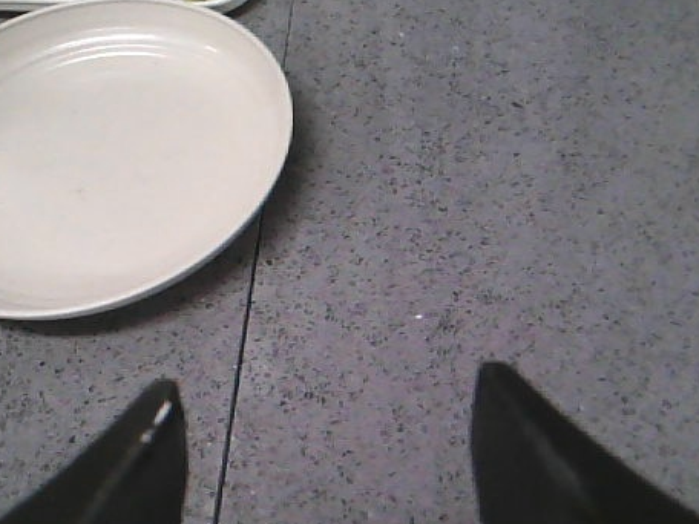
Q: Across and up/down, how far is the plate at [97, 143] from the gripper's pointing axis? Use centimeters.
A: left by 11.5 centimeters and down by 2.5 centimeters
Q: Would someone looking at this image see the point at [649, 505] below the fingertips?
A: yes
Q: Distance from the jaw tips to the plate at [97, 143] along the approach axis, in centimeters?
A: 27.3 centimeters
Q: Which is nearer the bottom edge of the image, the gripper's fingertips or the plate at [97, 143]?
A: the gripper's fingertips
